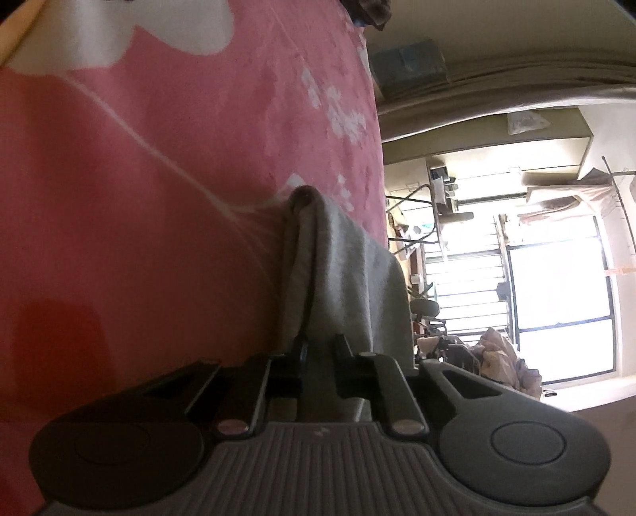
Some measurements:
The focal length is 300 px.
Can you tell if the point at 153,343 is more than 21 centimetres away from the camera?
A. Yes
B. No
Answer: B. No
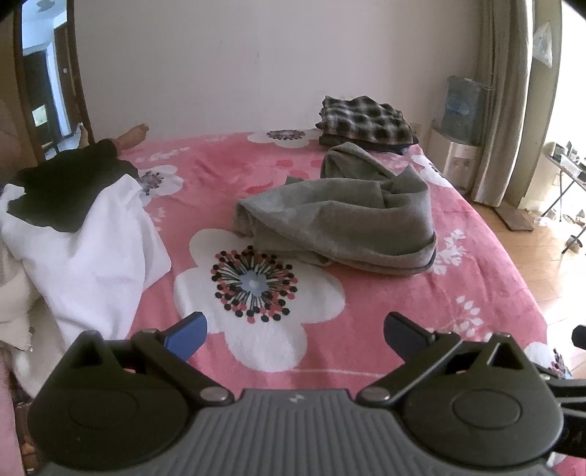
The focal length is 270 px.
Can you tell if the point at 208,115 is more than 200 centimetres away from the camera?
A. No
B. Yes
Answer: A. No
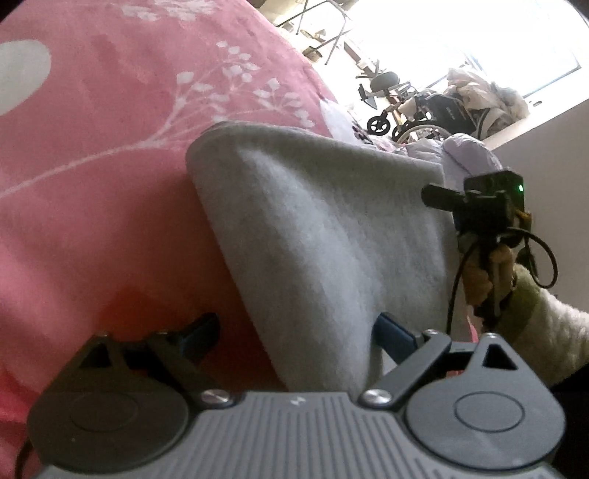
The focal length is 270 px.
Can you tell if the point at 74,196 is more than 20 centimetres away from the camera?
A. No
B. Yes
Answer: A. No
